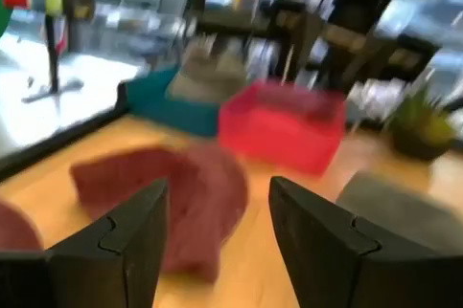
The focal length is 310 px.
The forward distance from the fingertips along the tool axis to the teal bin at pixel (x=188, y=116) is 0.41m.
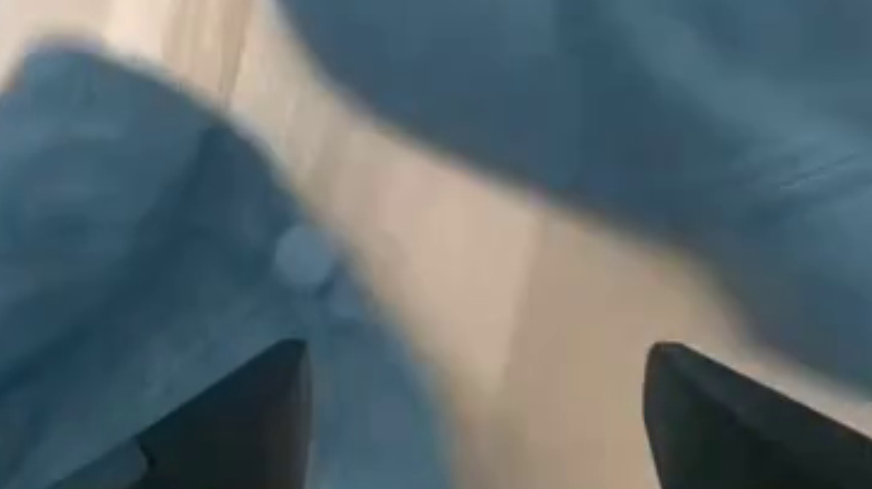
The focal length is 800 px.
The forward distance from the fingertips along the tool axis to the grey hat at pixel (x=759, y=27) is 0.09m.
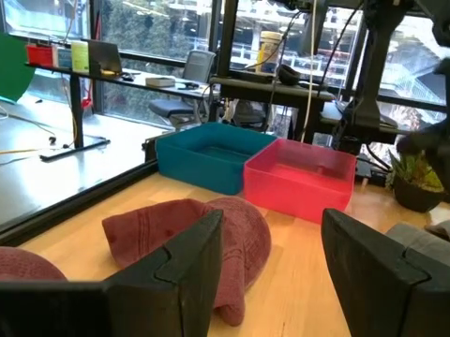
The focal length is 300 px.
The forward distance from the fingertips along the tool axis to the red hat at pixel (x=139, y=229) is 0.21m.
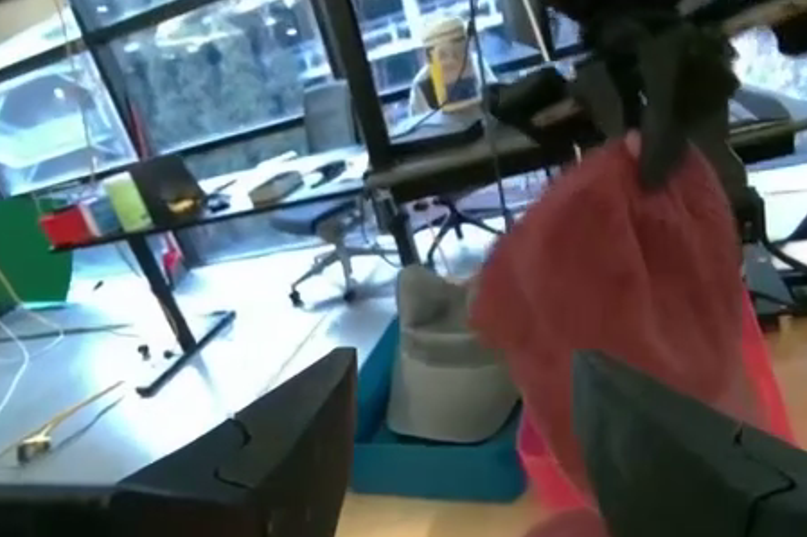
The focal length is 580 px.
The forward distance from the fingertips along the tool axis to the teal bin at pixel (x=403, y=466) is 0.32m.
